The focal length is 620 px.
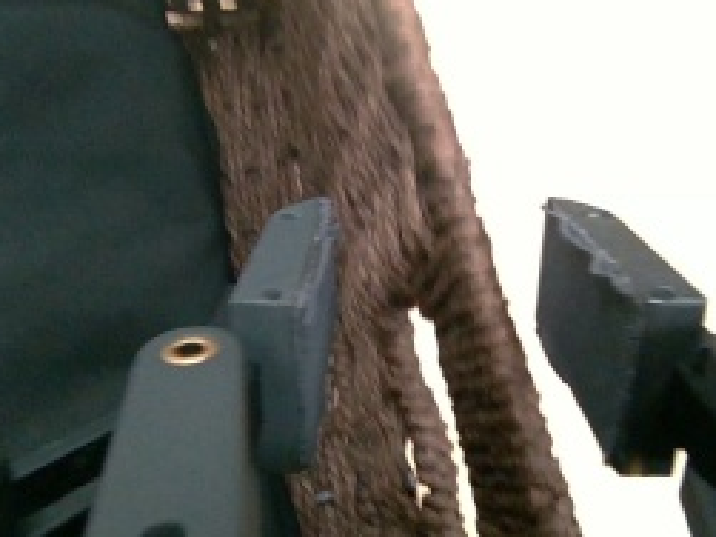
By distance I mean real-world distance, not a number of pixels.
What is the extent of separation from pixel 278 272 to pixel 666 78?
277mm

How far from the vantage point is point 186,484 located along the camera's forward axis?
0.055 m

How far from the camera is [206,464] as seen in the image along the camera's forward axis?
0.057m

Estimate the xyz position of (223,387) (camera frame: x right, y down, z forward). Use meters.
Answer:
(-0.014, 0.013, 0.068)

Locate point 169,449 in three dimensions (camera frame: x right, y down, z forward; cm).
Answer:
(-1.8, 1.7, 5.9)

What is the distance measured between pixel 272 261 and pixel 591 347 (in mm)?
46

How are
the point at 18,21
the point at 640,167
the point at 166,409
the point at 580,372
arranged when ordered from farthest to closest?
the point at 640,167 > the point at 18,21 > the point at 580,372 > the point at 166,409

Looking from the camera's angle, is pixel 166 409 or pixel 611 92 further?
pixel 611 92

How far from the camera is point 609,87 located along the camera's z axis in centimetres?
28.3

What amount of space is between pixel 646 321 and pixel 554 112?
0.724 feet

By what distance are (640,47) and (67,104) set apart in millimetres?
258

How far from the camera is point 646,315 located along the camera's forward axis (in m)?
0.073

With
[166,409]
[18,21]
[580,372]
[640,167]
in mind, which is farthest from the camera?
[640,167]

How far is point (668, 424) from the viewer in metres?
0.078

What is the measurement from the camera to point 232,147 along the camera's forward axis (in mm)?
238

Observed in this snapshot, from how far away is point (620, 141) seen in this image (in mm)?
273

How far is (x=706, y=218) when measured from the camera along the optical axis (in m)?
0.267

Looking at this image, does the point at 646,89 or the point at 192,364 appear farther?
the point at 646,89

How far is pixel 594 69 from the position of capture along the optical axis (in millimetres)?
285

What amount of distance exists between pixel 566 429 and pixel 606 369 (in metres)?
0.155

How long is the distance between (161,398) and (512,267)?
0.197 meters

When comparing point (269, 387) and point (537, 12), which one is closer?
point (269, 387)

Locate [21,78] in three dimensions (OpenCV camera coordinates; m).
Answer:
(-0.102, -0.058, 0.188)
